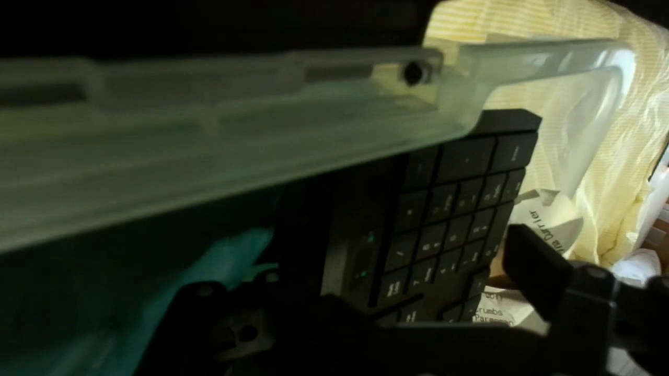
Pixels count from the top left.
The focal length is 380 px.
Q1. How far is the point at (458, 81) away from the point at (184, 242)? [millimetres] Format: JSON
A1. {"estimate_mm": 118}

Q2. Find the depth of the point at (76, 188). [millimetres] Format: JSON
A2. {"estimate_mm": 60}

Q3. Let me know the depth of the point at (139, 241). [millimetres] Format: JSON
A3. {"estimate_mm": 140}

